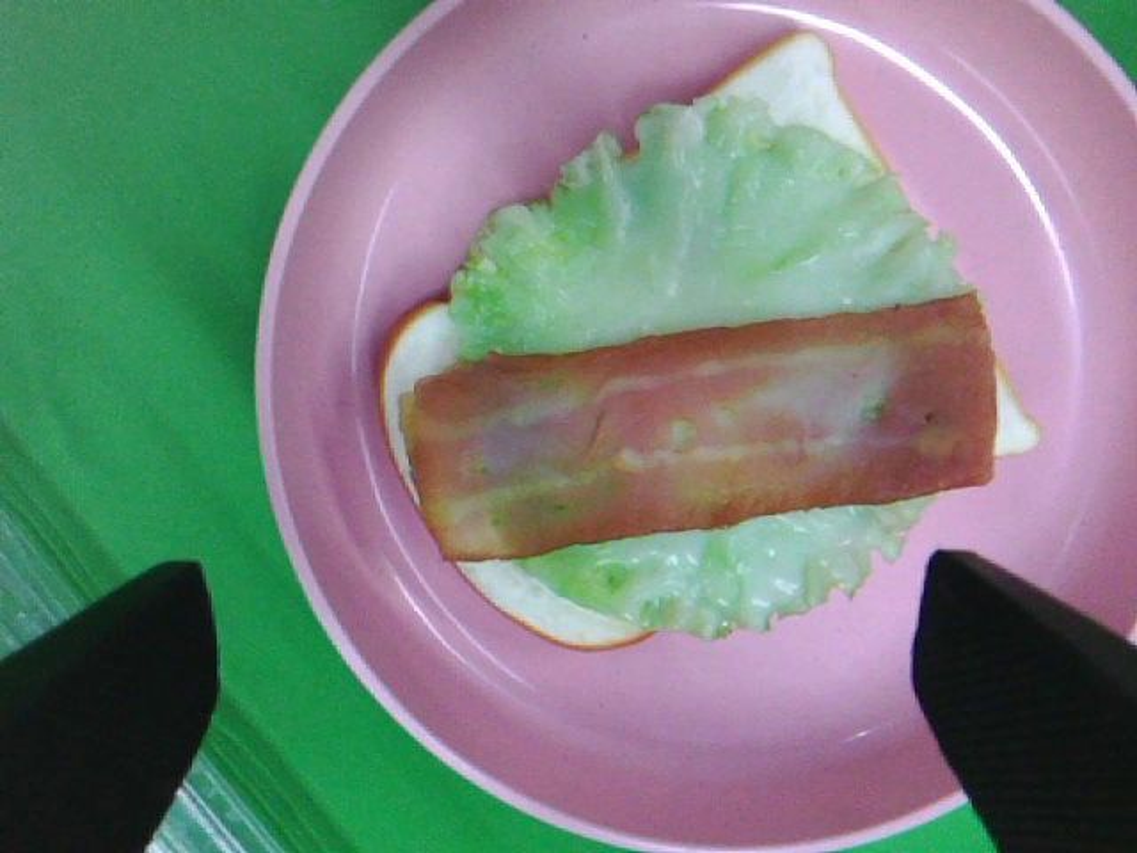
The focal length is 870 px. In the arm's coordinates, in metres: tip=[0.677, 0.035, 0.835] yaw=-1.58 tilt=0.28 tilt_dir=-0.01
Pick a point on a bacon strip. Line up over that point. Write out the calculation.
Bacon strip: pixel (711, 427)
Going straight down, the gripper lands at: (558, 513)
Gap right in the picture ≈ 0.031 m
Gap up in the picture ≈ 0.019 m
Picture right, in the arm's axes = (cos(yaw), sin(yaw)) = (cos(-1.58), sin(-1.58)) = (-0.009, -1.000)
Picture up, in the arm's axes = (-sin(yaw), cos(yaw)) = (1.000, -0.009)
Move = gap right × picture right + gap up × picture up = 0.031 × (-0.009, -1.000) + 0.019 × (1.000, -0.009) = (0.019, -0.031) m
Target = tip + move = (0.677, 0.035) + (0.019, -0.031) = (0.696, 0.004) m
Length of the move = √(0.019² + (-0.031)²) = 0.036 m
Already lined up (within 0.02 m)? 0.036 ≥ 0.02, so no
